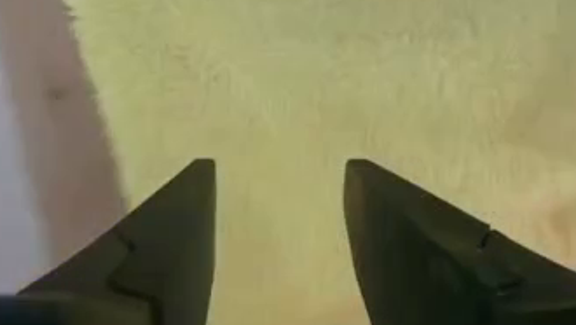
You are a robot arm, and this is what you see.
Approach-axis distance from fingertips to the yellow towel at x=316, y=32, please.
about 2.6 in
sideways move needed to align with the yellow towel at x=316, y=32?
0.6 in to the right
